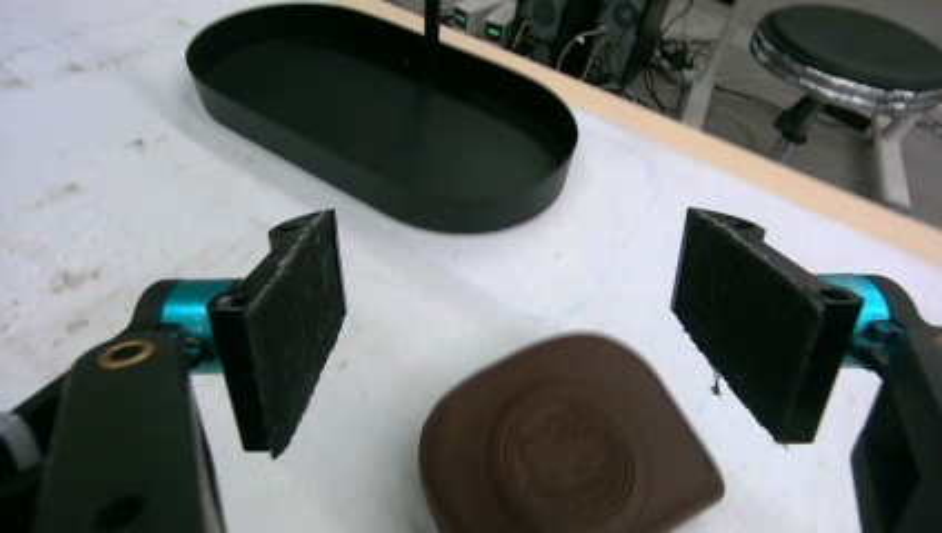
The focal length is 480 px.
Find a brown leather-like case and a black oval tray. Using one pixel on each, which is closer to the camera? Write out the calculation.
Brown leather-like case: pixel (560, 449), depth ≈ 17.7 cm
Black oval tray: pixel (436, 134), depth ≈ 34.5 cm
Depths: 17.7 < 34.5
Closer: brown leather-like case
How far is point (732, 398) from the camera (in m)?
0.227
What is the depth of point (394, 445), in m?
0.201
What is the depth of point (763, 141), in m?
1.611
